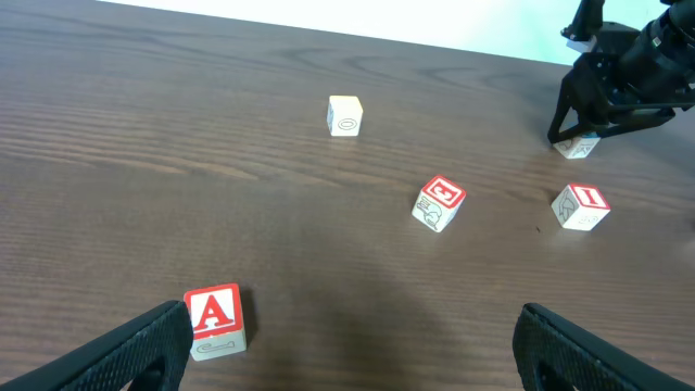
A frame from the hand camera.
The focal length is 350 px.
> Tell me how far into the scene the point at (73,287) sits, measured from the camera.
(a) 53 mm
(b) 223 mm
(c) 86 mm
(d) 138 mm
(b) 223 mm
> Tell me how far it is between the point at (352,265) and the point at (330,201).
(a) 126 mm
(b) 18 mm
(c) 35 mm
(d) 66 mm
(d) 66 mm
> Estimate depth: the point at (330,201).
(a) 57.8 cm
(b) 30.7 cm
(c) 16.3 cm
(b) 30.7 cm
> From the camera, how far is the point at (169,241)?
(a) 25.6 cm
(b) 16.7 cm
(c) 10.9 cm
(a) 25.6 cm
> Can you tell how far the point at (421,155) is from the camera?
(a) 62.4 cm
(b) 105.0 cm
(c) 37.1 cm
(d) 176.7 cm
(c) 37.1 cm
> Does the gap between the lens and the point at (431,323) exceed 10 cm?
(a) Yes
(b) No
(a) Yes
